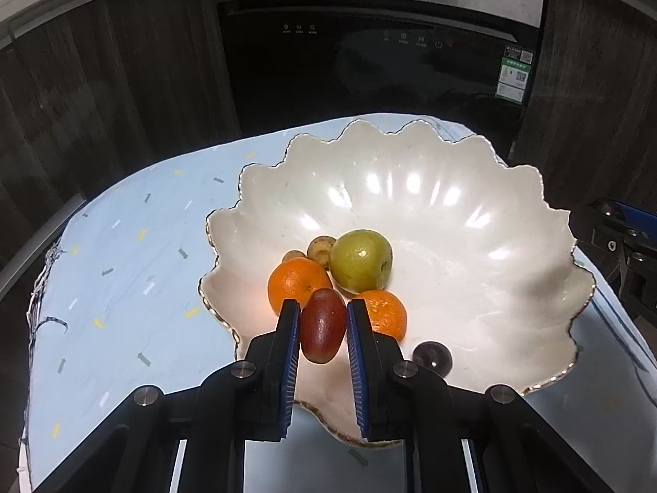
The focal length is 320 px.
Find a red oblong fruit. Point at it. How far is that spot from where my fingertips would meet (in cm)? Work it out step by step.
Where the fingertips would meet: at (320, 310), depth ≈ 13.1 cm
Red oblong fruit: at (321, 325), depth ≈ 11.3 cm
Ahead = object depth − fingertip depth = 11.3 − 13.1 = -1.8 cm
Right of the fingertips ≈ 0.1 cm
Down from the fingertips ≈ 0.1 cm
Straight-line distance = √(ahead² + right² + down²) = √((-1.8)² + 0.1² + 0.1²) = 1.8 cm
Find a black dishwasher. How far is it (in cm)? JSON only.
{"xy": [378, 70], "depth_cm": 46.8}
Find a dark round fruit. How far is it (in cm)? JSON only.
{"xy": [432, 357], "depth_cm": 18.1}
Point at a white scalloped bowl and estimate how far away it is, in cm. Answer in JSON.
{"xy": [431, 185], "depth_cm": 29.5}
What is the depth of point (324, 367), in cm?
19.5
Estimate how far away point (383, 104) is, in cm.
50.9
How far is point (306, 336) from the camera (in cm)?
11.2
